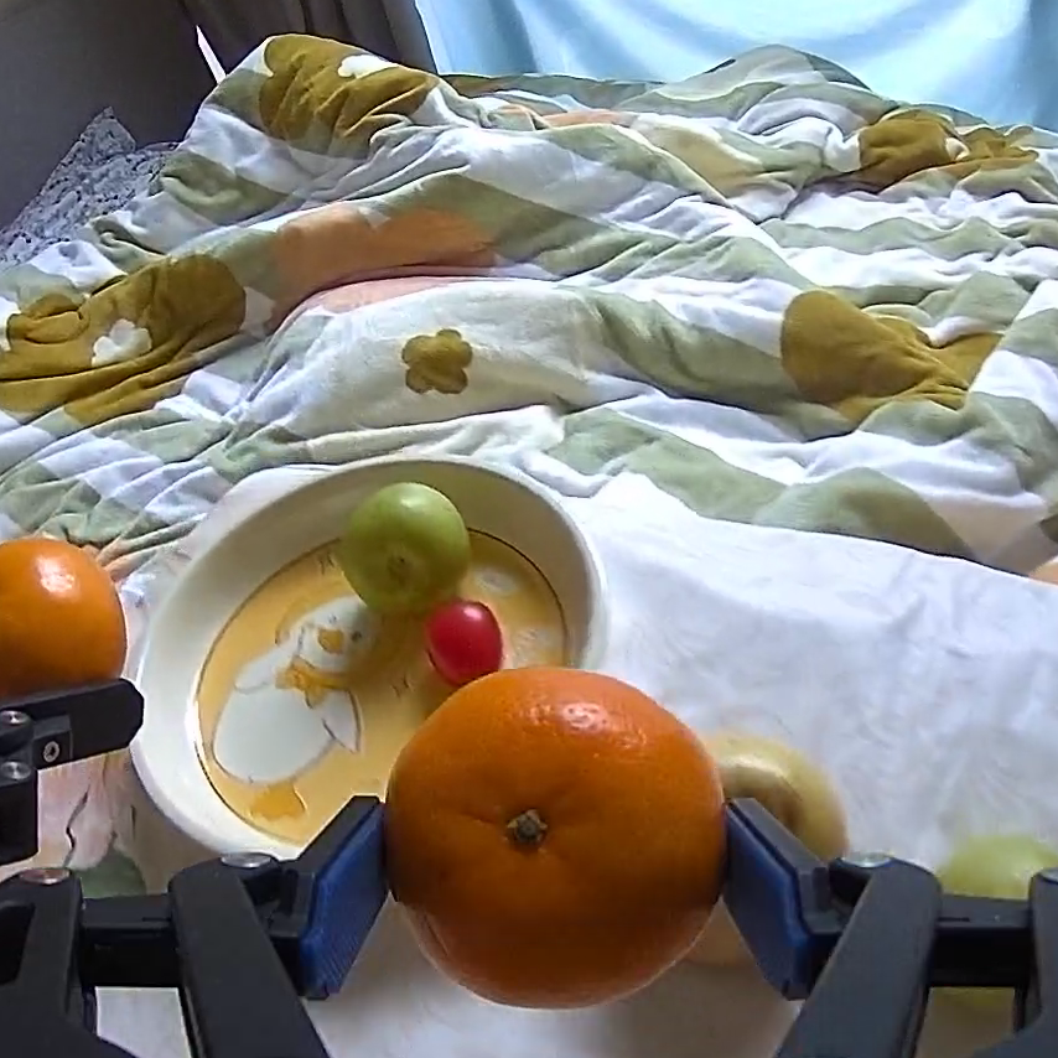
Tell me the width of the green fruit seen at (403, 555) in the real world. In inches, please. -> 2.0 inches.
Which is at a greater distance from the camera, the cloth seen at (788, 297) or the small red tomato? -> The cloth.
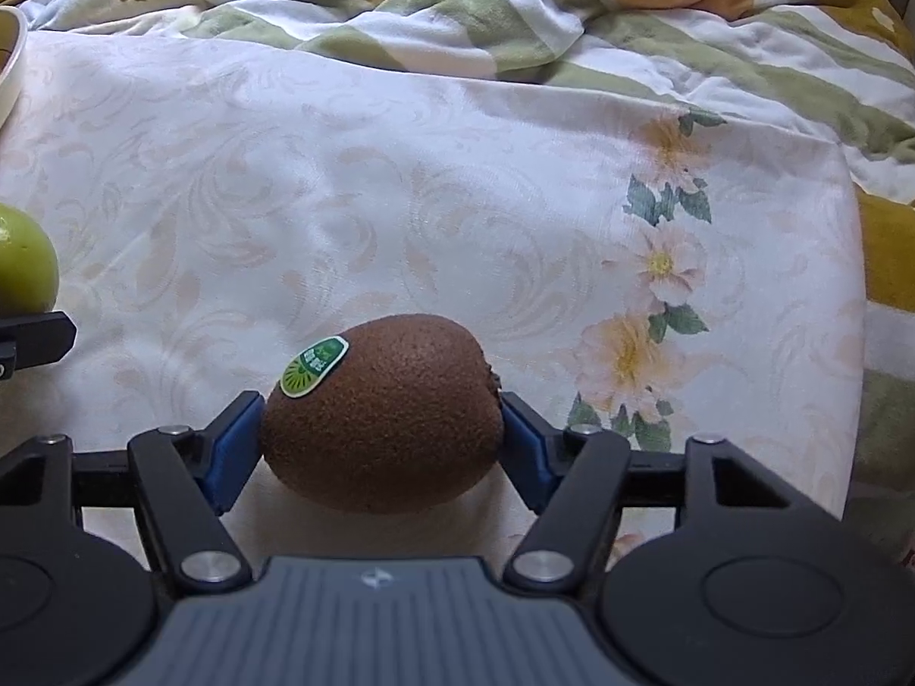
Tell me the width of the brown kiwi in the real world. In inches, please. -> 2.1 inches.
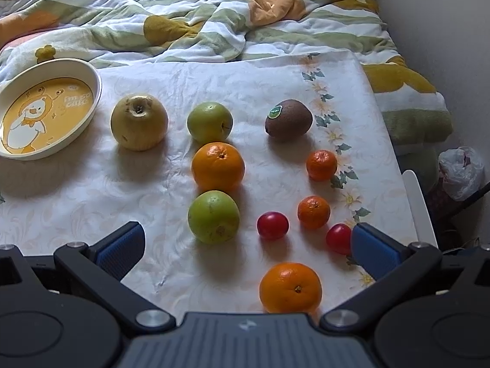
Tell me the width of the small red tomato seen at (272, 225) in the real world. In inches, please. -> 1.3 inches.
